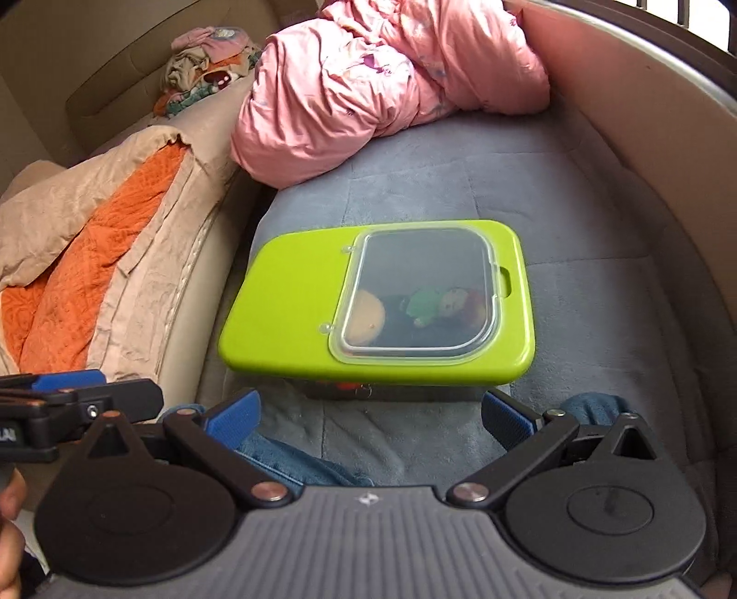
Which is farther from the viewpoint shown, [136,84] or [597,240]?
[136,84]

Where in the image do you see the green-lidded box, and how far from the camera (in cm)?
(295, 314), 41.9 cm

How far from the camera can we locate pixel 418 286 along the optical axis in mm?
399

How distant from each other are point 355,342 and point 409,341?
2.32 inches

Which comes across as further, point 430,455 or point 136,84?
point 136,84

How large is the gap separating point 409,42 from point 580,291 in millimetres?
746

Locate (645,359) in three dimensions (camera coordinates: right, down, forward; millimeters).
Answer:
(407, 62, 387)

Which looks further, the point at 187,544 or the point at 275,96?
the point at 275,96

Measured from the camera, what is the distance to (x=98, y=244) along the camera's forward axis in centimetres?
59.6

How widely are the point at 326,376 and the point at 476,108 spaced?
2.882 ft

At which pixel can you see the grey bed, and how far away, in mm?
(599, 286), 470 mm

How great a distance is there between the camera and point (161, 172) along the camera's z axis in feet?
2.658

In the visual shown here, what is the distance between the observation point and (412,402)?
0.481 meters

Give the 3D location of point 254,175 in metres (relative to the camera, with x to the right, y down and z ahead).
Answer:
(-0.319, -0.385, 0.829)

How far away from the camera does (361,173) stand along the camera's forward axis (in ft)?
2.665

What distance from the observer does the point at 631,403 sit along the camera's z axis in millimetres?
364

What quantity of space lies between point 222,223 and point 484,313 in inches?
41.50

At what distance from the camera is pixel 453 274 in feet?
1.300

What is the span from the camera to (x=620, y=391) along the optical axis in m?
0.378
